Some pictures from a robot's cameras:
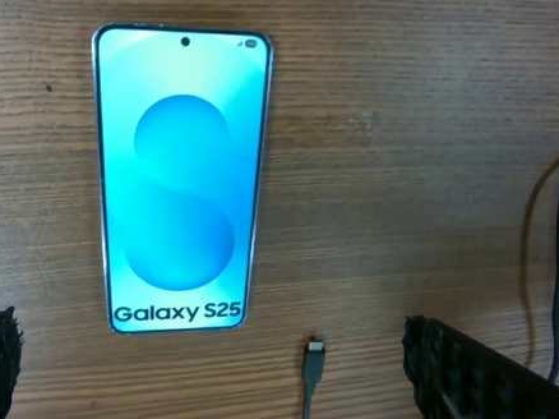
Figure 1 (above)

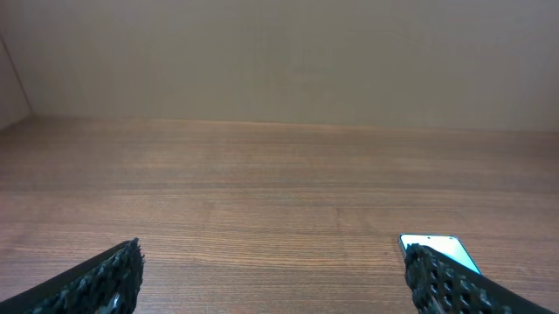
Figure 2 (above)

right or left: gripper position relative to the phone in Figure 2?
left
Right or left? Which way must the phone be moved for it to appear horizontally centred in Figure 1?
right
